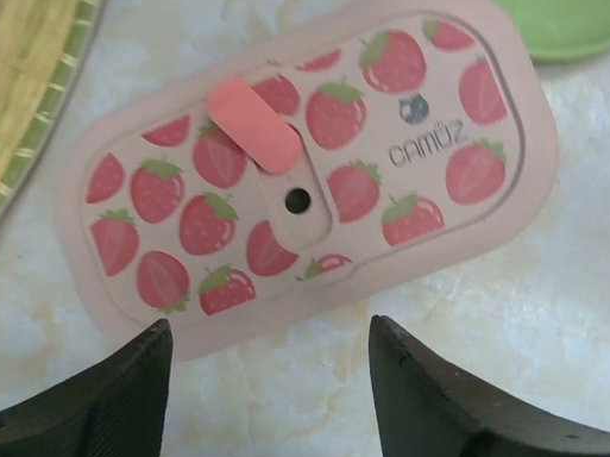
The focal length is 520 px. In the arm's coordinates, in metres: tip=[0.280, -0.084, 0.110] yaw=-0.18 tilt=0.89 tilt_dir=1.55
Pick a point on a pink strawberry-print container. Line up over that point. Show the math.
Pink strawberry-print container: at (228, 248)
Where the gripper would land: (296, 314)
Offset right in the picture ≈ -0.025 m
Offset up in the picture ≈ 0.025 m
Picture right, in the arm's axes = (cos(yaw), sin(yaw)) = (cos(-0.18), sin(-0.18)) = (0.984, -0.179)
Picture up, in the arm's axes = (-sin(yaw), cos(yaw)) = (0.179, 0.984)
Move = offset right × picture right + offset up × picture up = -0.025 × (0.984, -0.179) + 0.025 × (0.179, 0.984) = (-0.020, 0.029) m
Target = tip + move = (0.280, -0.084) + (-0.020, 0.029) = (0.260, -0.055) m
Distance to move = √((-0.020)² + 0.029²) = 0.035 m
Lined up already (within 0.02 m)? 0.035 ≥ 0.02, so no
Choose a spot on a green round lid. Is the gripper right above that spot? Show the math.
Green round lid: at (578, 16)
Where the gripper would land: (296, 314)
Offset right in the picture ≈ 0.114 m
Offset up in the picture ≈ 0.123 m
Picture right, in the arm's axes = (cos(yaw), sin(yaw)) = (cos(-0.18), sin(-0.18)) = (0.984, -0.179)
Picture up, in the arm's axes = (-sin(yaw), cos(yaw)) = (0.179, 0.984)
Move = offset right × picture right + offset up × picture up = 0.114 × (0.984, -0.179) + 0.123 × (0.179, 0.984) = (0.134, 0.101) m
Target = tip + move = (0.280, -0.084) + (0.134, 0.101) = (0.414, 0.017) m
Distance to move = √(0.134² + 0.101²) = 0.168 m
Lined up (within 0.02 m)? 0.168 ≥ 0.02, so no
